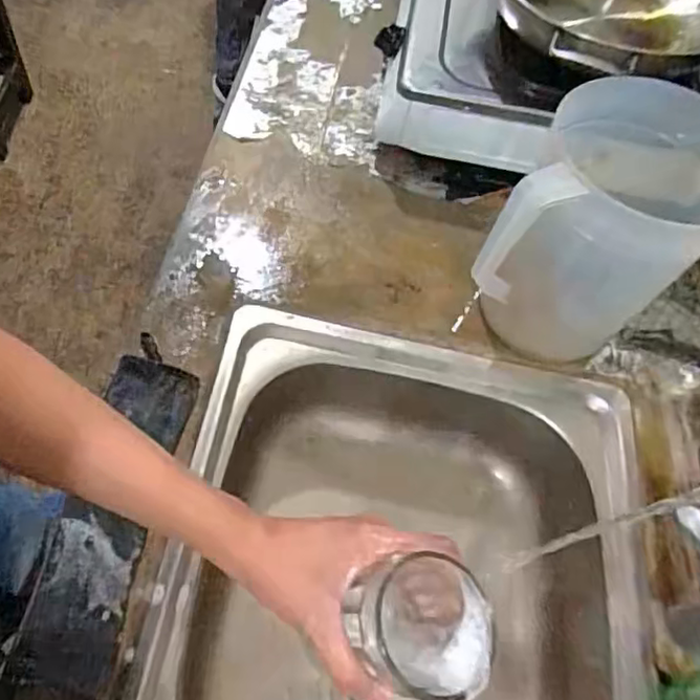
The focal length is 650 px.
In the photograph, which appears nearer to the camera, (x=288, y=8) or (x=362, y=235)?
(x=362, y=235)

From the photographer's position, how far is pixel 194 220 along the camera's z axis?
2.399 feet

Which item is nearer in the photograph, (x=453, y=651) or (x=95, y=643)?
(x=453, y=651)

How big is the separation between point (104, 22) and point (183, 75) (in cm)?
44.8

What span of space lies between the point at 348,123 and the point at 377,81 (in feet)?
0.33

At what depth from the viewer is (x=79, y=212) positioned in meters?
1.69

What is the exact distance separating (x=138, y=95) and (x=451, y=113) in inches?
59.22

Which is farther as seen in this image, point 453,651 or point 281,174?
point 281,174

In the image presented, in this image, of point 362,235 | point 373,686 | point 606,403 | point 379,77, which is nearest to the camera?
point 373,686

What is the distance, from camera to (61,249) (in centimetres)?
165.0

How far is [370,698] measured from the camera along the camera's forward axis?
0.39 m

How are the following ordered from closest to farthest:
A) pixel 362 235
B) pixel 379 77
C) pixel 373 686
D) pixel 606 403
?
pixel 373 686
pixel 606 403
pixel 362 235
pixel 379 77

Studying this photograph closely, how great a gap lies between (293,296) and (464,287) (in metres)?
0.18

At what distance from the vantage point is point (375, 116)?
2.709 ft

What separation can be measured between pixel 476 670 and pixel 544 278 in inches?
15.47

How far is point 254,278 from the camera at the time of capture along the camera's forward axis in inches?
27.30

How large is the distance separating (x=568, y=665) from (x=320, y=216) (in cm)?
49.7

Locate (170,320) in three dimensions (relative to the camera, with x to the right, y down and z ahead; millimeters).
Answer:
(-190, -35, 663)

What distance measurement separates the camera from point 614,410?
0.69 metres

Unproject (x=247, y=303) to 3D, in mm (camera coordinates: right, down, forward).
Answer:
(-110, -54, 675)

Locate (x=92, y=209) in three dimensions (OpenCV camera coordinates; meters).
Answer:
(-0.718, -0.398, 1.695)

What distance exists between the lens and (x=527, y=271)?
0.68m

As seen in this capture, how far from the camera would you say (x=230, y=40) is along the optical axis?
195.1 cm
